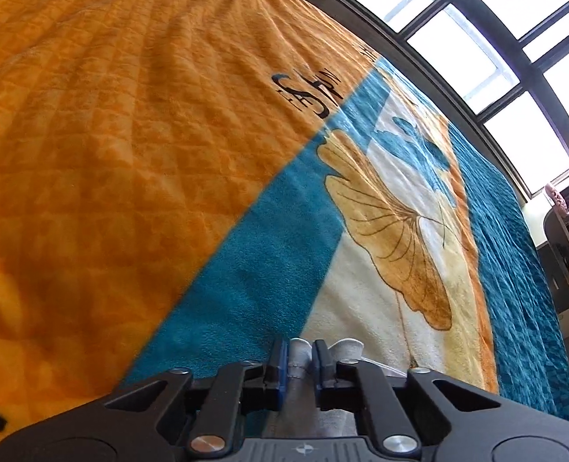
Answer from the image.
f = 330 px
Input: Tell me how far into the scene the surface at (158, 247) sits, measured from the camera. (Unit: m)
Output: 0.154 metres
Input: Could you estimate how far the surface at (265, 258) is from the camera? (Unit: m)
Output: 0.185 metres
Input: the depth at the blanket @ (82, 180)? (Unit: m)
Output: 0.150 metres
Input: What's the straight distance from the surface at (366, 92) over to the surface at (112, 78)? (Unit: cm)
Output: 48.2 centimetres
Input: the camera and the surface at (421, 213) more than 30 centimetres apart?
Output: yes
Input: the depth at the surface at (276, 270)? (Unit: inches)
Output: 7.3 inches
